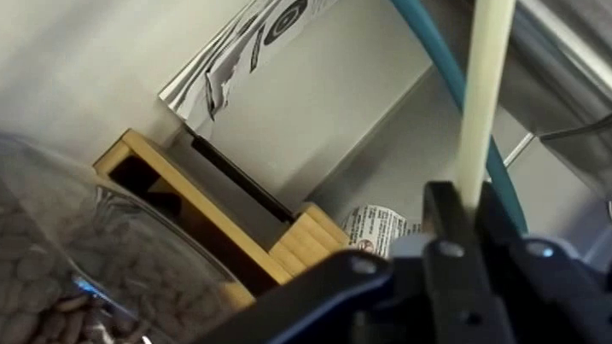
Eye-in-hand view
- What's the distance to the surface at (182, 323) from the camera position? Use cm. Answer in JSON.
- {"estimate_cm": 19.5}
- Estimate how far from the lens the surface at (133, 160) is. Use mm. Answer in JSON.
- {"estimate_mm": 373}
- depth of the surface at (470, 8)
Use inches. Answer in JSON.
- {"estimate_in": 10.0}
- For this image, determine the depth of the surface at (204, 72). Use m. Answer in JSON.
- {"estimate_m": 0.368}
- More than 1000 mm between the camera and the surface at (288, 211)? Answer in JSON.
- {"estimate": false}
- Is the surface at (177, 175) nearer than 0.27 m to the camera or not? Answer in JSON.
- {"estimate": false}
